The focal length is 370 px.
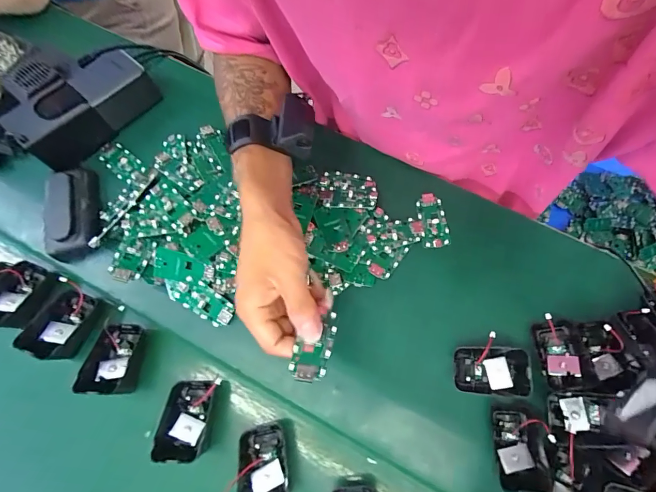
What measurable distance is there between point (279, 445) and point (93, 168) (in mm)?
386

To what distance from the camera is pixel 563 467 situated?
0.310 m

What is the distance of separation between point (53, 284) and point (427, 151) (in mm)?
439

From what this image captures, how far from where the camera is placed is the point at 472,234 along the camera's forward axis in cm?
42.1

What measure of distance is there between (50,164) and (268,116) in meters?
0.274

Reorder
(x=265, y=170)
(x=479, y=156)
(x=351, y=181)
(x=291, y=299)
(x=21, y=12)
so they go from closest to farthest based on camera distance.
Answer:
(x=291, y=299) → (x=265, y=170) → (x=479, y=156) → (x=351, y=181) → (x=21, y=12)

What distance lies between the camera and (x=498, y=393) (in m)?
0.331

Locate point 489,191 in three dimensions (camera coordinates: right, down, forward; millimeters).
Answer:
(202, -68, 442)

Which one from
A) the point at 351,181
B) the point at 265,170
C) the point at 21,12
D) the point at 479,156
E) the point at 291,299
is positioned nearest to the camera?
the point at 291,299

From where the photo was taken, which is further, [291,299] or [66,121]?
[66,121]

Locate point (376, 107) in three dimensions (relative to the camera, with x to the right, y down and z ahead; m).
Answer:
(0.048, -0.132, 0.350)

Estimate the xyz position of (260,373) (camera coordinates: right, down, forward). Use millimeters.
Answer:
(-66, 131, 392)

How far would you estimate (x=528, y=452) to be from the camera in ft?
1.039

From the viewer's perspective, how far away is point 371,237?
40.6cm

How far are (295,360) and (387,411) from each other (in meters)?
0.122

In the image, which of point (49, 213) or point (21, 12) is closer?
point (49, 213)

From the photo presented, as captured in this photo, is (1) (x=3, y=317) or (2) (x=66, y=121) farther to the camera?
(2) (x=66, y=121)

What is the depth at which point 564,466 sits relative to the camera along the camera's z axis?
0.309 meters

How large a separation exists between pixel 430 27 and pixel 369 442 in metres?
0.352

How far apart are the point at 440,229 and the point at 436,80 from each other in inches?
7.21

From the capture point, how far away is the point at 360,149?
19.89 inches

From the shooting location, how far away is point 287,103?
0.368m

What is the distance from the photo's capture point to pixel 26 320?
42.6 centimetres
